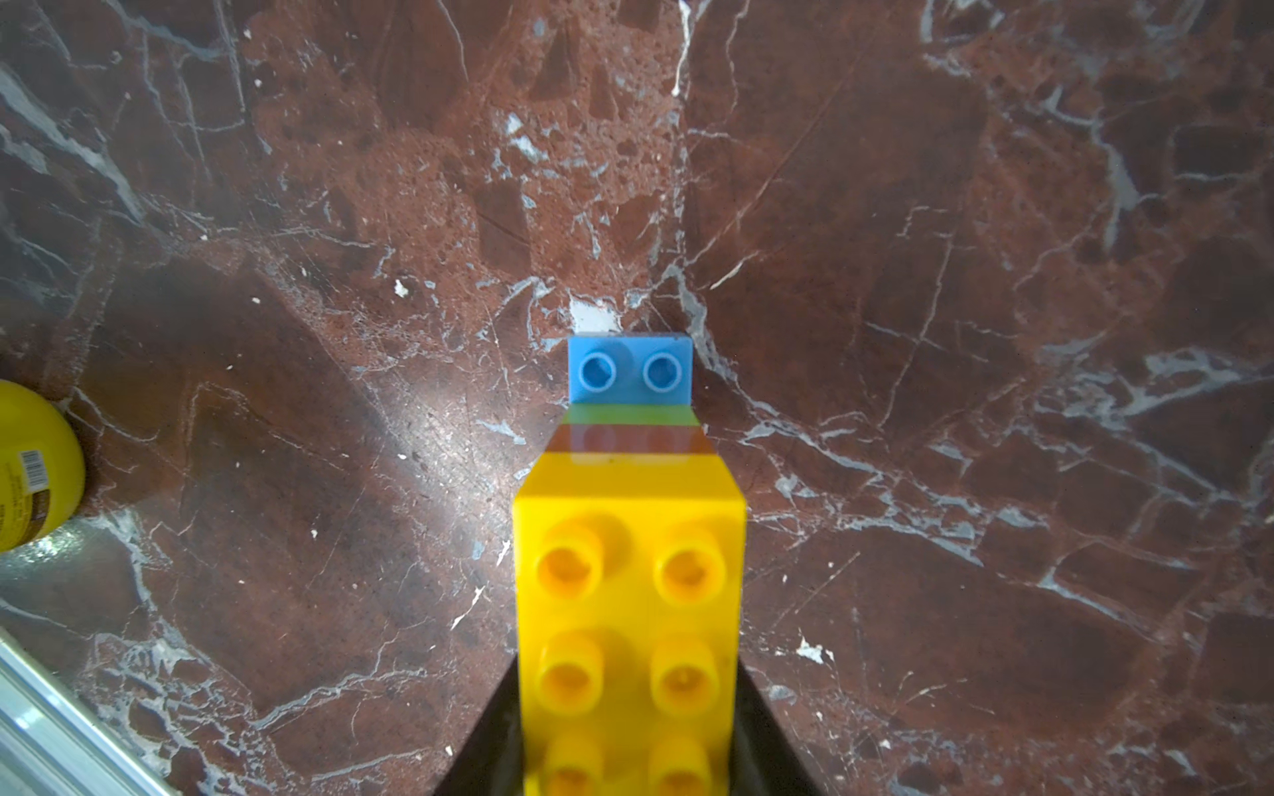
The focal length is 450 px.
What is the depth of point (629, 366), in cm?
11.7
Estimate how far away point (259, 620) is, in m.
0.217
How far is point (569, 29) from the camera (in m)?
0.155
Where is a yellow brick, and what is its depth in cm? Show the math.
Location: (626, 523)
Edge pixels: (518, 624), (738, 624)
Size in pixels = 738 − 518 = 220 px
Physical size ≈ 3.1 cm
Distance from the camera = focal length × physical size / size in pixels = 450 × 3.1 / 220 = 6.3 cm
